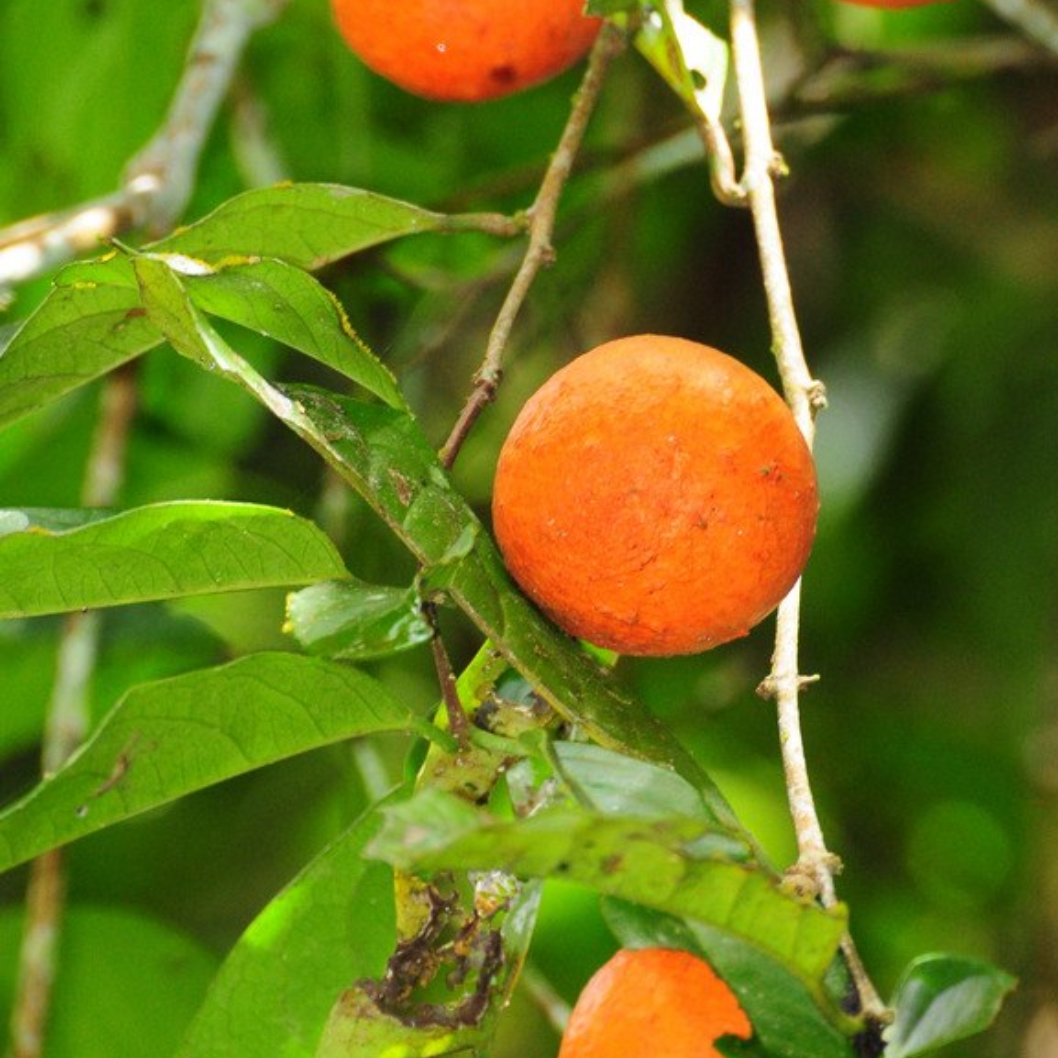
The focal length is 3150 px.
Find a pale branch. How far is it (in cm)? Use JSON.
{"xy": [534, 239], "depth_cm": 48.7}
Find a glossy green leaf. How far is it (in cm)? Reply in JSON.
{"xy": [435, 536], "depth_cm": 44.0}
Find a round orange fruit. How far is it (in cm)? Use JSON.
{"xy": [657, 495], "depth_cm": 44.1}
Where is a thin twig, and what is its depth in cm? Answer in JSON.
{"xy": [804, 413], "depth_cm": 47.5}
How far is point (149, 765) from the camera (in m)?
0.475
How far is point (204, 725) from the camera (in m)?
0.479
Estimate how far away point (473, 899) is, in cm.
46.6
